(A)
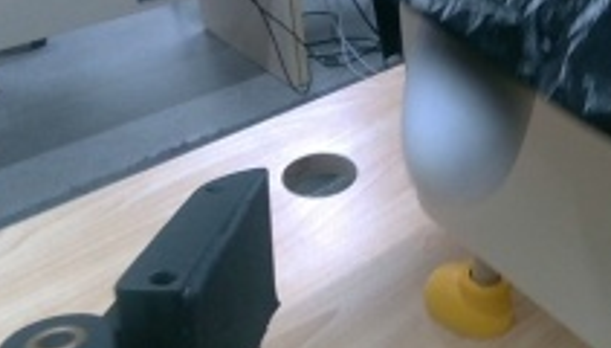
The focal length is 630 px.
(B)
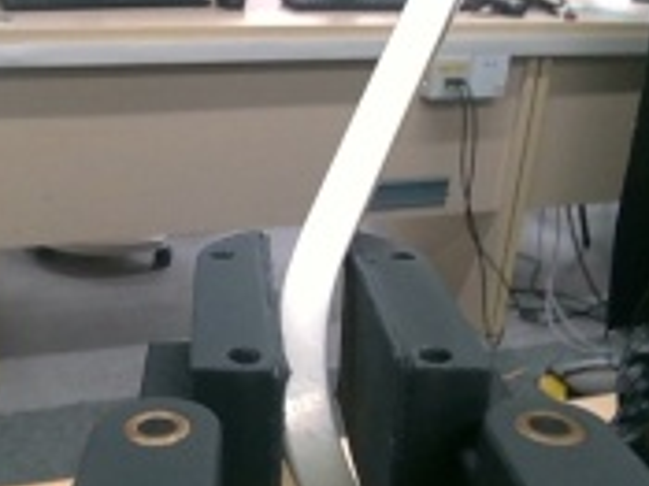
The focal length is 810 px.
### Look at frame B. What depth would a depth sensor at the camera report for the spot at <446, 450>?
3.2 inches.

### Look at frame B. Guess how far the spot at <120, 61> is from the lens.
54.2 inches.

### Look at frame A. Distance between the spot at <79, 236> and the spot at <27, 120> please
57.2 inches.

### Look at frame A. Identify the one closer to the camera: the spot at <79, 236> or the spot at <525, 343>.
The spot at <525, 343>.

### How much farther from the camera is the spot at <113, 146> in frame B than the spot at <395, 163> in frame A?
40.7 inches.

